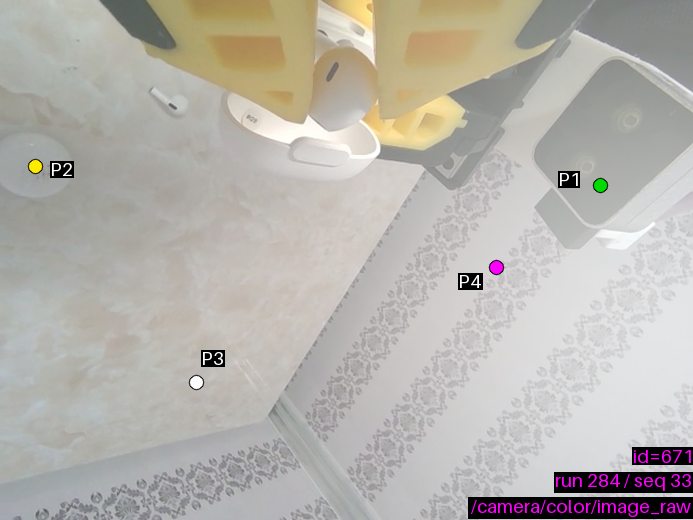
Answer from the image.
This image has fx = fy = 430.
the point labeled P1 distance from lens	13.4 cm
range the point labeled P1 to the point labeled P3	59.9 cm
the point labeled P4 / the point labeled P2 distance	59.5 cm
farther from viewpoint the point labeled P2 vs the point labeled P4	the point labeled P4
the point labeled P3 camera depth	61.2 cm
